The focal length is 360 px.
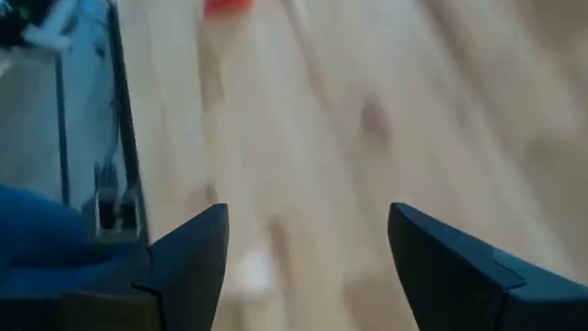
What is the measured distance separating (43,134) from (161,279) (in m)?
2.553

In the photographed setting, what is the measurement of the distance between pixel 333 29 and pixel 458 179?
0.155m

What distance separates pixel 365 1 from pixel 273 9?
0.300 feet

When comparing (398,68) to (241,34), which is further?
(241,34)

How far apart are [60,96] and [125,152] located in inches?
83.75

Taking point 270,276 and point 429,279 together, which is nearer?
point 429,279

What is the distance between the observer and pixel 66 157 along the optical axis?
6.338ft

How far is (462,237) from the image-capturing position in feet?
0.271

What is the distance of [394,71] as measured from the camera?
0.871 ft

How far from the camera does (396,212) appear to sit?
4.03 inches

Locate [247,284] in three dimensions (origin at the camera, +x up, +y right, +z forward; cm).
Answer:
(-9.7, -3.8, 29.4)

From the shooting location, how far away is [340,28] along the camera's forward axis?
0.294 meters

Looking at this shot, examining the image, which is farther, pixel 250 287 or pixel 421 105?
pixel 250 287

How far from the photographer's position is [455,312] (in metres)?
0.074

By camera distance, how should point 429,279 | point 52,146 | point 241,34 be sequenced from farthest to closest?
1. point 52,146
2. point 241,34
3. point 429,279

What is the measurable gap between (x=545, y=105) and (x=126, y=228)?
1.145 ft

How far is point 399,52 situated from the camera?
26.6 centimetres

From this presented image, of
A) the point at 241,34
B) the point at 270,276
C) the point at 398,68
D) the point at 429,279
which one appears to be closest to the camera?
the point at 429,279

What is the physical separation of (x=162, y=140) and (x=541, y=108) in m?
0.328

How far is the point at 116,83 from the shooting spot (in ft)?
1.433

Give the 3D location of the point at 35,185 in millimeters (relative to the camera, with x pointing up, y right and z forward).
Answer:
(-122, -1535, 2046)

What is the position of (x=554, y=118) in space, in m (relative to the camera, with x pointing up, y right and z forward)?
(0.028, 0.153, 0.215)

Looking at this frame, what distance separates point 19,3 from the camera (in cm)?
58.3
